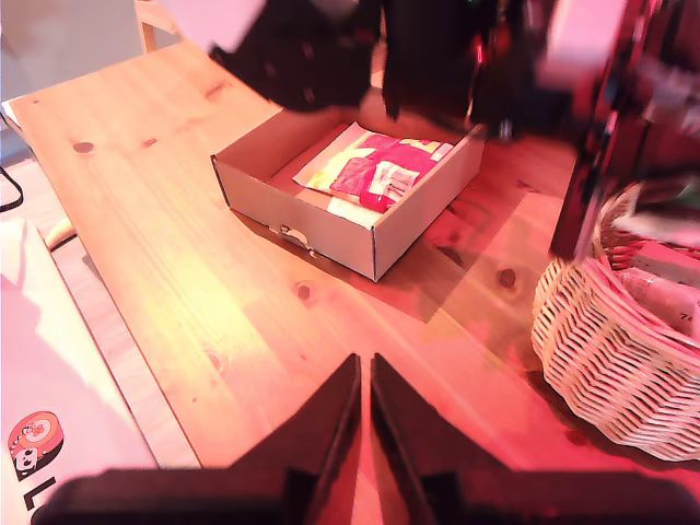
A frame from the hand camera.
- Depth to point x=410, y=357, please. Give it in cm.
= 39.9
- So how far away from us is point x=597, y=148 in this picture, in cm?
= 24.0
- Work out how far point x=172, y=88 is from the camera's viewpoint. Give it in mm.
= 723
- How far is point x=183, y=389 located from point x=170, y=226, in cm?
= 19.9
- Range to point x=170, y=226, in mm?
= 522
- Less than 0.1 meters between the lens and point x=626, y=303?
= no
